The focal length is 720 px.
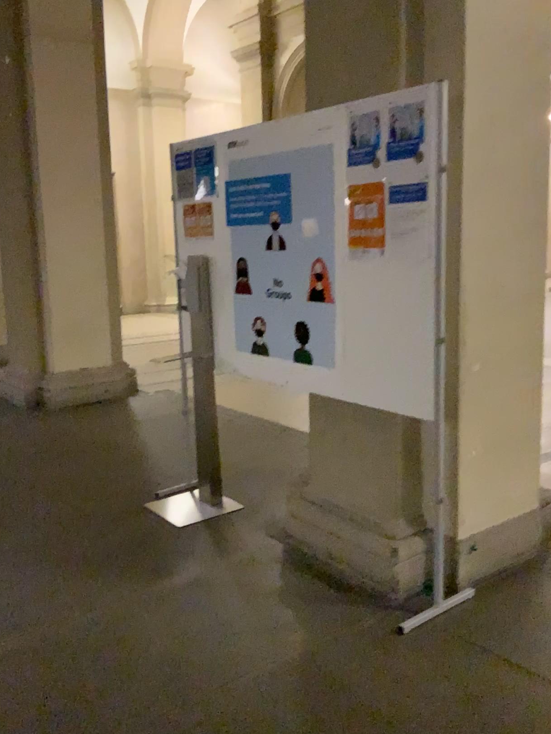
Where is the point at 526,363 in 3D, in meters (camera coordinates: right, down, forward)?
(1.03, -0.02, 2.95)

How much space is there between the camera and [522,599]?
285 centimetres

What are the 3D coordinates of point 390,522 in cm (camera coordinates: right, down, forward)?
(47, 63, 293)

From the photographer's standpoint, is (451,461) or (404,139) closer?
(404,139)

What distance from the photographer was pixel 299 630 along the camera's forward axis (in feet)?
8.73

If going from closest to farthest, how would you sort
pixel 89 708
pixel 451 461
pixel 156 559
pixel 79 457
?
1. pixel 89 708
2. pixel 451 461
3. pixel 156 559
4. pixel 79 457

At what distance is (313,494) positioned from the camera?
329 cm

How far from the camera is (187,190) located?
371cm

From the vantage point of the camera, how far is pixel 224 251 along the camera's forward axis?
3.56 metres

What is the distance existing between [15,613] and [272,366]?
4.84ft

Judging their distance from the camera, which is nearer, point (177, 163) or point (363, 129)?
point (363, 129)

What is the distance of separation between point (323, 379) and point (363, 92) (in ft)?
3.91

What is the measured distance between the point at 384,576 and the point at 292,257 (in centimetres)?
139

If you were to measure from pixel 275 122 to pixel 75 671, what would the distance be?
233 cm

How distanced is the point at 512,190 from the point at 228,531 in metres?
2.04

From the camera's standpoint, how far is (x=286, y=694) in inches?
89.9

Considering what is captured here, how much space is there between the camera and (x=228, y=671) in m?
2.42

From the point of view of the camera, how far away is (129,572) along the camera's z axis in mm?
3123

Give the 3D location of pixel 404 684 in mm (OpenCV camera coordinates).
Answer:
(408, 1004, 2317)

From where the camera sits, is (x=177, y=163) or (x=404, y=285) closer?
(x=404, y=285)

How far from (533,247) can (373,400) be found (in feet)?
2.89

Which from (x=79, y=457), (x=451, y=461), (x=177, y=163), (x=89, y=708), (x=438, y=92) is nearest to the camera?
(x=89, y=708)

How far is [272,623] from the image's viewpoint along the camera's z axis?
2.71m
